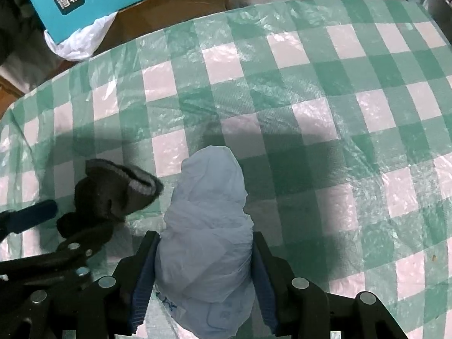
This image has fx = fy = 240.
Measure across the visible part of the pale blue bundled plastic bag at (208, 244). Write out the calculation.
Actual size ≈ 4.2 cm
Edge pixels: (158, 246), (252, 243)
Size in the image = √((252 − 158)² + (246 − 243)²) = 94 px
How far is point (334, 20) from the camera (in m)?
0.159
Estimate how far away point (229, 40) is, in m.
0.183
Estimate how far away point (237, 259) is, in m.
0.097
